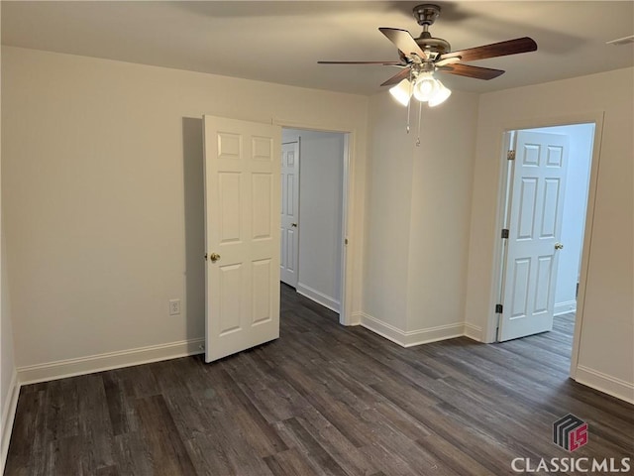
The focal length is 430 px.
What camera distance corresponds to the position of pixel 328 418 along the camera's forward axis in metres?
2.77

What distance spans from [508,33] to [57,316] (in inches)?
136

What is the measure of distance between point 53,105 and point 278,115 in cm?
171

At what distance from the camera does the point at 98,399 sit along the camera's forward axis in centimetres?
293

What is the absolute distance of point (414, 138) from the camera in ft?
12.3

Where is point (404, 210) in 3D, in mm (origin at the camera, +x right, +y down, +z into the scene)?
(788, -245, 3900)

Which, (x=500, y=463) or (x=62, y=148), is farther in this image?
(x=62, y=148)

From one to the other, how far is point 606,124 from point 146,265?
11.7 ft

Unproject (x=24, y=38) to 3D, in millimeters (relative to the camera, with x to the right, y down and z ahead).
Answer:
(-1764, -1203, 2613)

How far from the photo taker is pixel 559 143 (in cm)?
406

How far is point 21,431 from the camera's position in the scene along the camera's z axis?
254cm

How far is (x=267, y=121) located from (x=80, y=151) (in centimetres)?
149

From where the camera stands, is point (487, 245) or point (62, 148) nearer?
point (62, 148)

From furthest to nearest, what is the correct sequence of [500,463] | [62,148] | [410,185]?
[410,185] > [62,148] > [500,463]

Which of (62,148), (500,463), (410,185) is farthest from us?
(410,185)

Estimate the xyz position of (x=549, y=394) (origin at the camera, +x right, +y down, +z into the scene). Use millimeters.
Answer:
(1685, 1132, 3146)

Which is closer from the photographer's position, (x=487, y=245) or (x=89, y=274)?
(x=89, y=274)

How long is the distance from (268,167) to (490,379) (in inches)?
97.4

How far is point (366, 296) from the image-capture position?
14.6 ft

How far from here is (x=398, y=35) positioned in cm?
174

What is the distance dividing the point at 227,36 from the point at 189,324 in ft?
7.49

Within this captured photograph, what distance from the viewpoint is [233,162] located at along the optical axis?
3451 millimetres

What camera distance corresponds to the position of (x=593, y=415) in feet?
9.43
